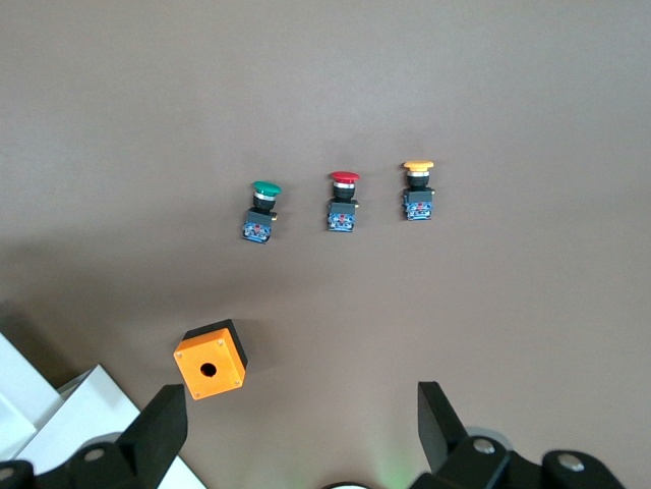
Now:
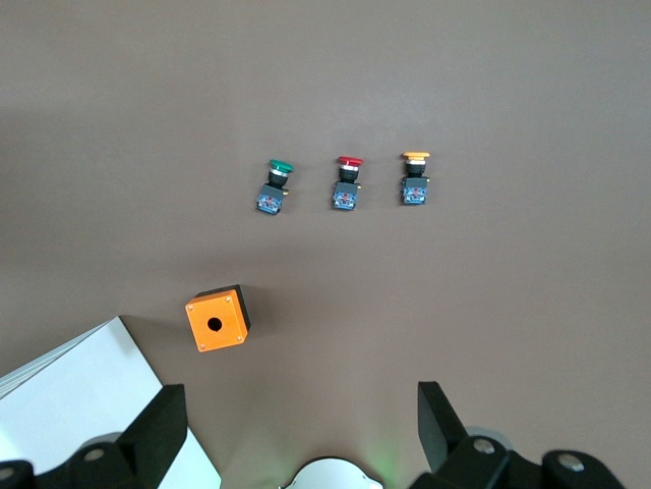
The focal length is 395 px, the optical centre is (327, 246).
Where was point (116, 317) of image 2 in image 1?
[96, 366]
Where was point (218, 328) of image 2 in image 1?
[212, 373]
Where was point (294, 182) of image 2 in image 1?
[283, 204]
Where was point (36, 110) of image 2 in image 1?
out of view
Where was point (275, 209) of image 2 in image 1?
[264, 237]
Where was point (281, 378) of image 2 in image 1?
[285, 411]
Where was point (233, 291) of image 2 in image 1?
[225, 331]
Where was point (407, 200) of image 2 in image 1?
[411, 216]
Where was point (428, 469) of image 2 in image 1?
on the gripper
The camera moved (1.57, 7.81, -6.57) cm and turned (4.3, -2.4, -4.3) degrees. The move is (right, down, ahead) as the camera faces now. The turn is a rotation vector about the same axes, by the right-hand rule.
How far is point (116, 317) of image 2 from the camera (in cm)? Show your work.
Match in image 1: (96, 366)
Lens distortion: small
Without the rotation = (96, 366) rotated by (-4.3, 2.4, 4.3) degrees = (103, 379)
Shift in y = 379 - 317 = 62 px
Pixels from centre = 379 - 246 = 133 px
Depth = (focal length * move down - pixels from centre * move ahead) / shift = (395 * 7.81 - 133 * (-6.57)) / 62 = (3084.95 - (-873.81)) / 62 = 3958.76 / 62 = 63.9 cm
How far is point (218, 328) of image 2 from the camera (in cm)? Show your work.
Match in image 1: (212, 373)
Lens distortion: small
Without the rotation = (212, 373) rotated by (-4.3, 2.4, 4.3) degrees = (217, 396)
Shift in y = 396 - 328 = 68 px
Pixels from centre = 396 - 246 = 150 px
Depth = (focal length * move down - pixels from centre * move ahead) / shift = (395 * 7.81 - 150 * (-6.57)) / 68 = (3084.95 - (-985.5)) / 68 = 4070.45 / 68 = 59.9 cm
